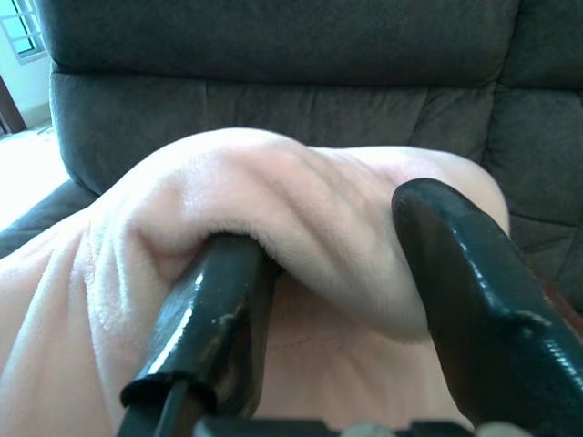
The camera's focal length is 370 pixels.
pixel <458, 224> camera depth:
68 millimeters
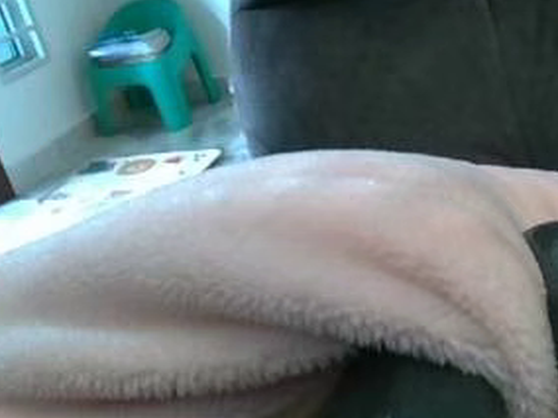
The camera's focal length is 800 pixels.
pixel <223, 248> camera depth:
73 millimeters
